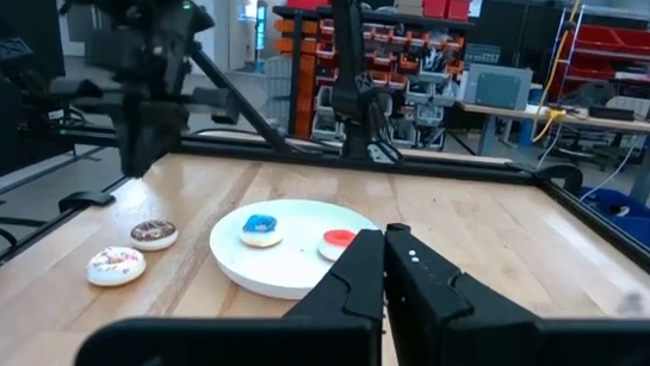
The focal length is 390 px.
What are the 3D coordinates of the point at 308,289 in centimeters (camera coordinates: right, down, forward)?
(-1.5, 9.7, 35.7)

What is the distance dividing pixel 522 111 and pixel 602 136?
2062mm

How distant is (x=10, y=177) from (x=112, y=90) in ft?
7.478

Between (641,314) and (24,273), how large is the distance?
61.2cm

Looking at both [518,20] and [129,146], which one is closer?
[129,146]

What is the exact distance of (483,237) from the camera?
51.7 cm

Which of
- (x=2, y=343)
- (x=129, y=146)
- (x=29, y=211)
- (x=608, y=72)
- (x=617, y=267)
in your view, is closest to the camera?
(x=2, y=343)

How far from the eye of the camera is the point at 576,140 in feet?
11.043

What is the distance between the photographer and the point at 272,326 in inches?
1.41

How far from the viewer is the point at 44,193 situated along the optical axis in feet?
7.009

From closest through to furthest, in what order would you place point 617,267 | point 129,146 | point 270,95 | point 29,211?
point 129,146, point 617,267, point 29,211, point 270,95

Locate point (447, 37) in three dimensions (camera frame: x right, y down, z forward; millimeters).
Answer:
(645, -762, 1969)

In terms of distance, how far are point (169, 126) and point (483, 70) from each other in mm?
1951

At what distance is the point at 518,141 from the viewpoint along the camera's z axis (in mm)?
3431

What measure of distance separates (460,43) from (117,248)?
2.007m

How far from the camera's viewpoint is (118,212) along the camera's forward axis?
0.506 m

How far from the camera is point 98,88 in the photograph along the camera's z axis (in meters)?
0.386

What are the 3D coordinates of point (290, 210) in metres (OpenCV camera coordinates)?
(-0.045, 0.036, 0.516)

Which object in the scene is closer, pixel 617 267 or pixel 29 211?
pixel 617 267

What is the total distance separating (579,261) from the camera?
0.475m

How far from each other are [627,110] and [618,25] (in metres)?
1.948

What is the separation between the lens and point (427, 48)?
1.976 meters

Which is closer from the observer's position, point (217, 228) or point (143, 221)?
point (217, 228)
